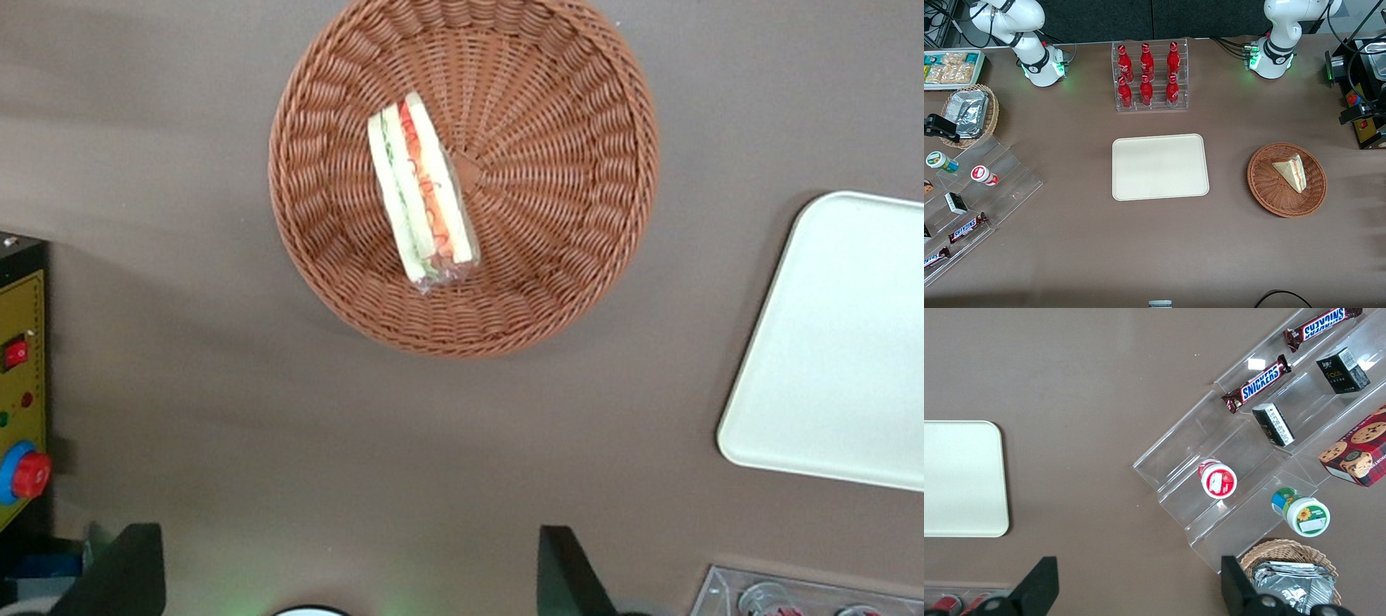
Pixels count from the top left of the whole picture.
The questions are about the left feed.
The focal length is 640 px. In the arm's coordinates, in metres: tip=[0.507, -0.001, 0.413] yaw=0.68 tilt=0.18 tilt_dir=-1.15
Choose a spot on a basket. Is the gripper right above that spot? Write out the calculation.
Basket: pixel (564, 74)
Where the gripper would land: (401, 269)
Gap right in the picture ≈ 0.122 m
Gap up in the picture ≈ 0.127 m
Picture right, in the arm's axes = (cos(yaw), sin(yaw)) = (cos(0.68), sin(0.68)) = (0.778, 0.629)
Picture up, in the arm's axes = (-sin(yaw), cos(yaw)) = (-0.629, 0.778)
Move = gap right × picture right + gap up × picture up = 0.122 × (0.778, 0.629) + 0.127 × (-0.629, 0.778) = (0.015, 0.176) m
Target = tip + move = (0.507, -0.001) + (0.015, 0.176) = (0.522, 0.175) m
Distance to move = √(0.015² + 0.176²) = 0.177 m
Lined up (within 0.02 m)? 0.177 ≥ 0.02, so no
